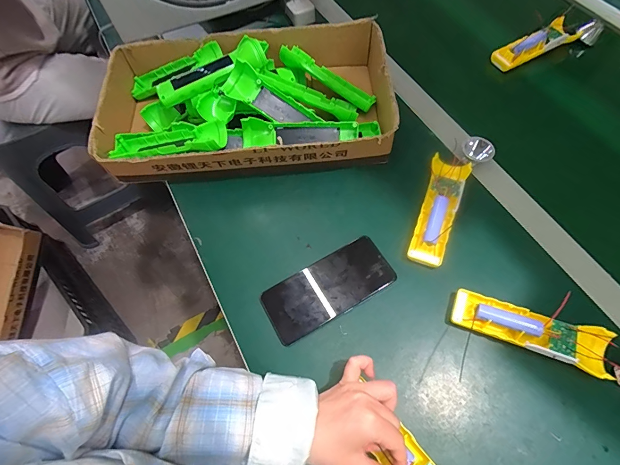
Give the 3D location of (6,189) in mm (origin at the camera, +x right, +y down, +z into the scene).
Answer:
(-1197, -170, 1345)

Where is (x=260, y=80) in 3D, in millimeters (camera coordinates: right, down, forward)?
(-69, -214, 480)

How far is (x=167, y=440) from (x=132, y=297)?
1024 millimetres

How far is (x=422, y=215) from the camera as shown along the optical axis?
0.457m

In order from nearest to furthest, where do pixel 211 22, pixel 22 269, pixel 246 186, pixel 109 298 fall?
pixel 246 186 < pixel 211 22 < pixel 22 269 < pixel 109 298

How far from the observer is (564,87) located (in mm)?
676

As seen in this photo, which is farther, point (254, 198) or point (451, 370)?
point (254, 198)

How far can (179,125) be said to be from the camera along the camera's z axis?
0.471 metres

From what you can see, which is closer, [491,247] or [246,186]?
[491,247]

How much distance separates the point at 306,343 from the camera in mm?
408

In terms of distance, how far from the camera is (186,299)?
117.8cm

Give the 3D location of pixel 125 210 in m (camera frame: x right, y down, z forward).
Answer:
(-0.698, -0.083, 1.291)

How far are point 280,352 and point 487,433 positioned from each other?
23.5cm

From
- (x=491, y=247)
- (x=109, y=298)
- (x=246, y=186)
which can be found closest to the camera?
(x=491, y=247)

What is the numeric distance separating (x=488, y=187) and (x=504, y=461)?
1.121 feet

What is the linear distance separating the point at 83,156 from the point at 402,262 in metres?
1.420

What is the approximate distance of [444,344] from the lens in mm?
397

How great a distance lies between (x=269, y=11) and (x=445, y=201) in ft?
1.716

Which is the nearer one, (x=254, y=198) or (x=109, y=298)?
(x=254, y=198)

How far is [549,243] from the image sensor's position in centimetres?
46.6

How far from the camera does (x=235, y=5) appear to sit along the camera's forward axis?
0.630 metres

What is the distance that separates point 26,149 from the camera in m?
0.896

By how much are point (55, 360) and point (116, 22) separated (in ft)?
2.259
